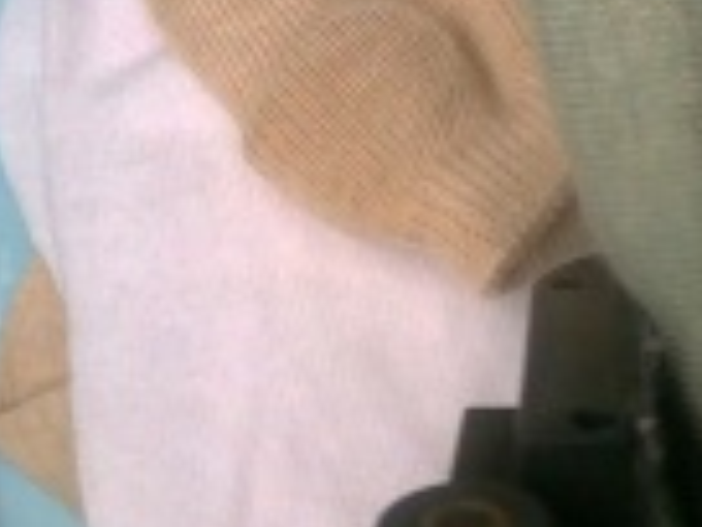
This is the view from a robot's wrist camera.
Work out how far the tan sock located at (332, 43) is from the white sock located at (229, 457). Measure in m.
about 0.043 m

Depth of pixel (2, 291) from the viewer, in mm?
about 152 mm

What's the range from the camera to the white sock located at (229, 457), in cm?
about 11.9 cm

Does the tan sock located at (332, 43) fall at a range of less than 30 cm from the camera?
yes

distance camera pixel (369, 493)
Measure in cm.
about 11.5 cm

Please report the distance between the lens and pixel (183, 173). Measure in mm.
about 126 mm

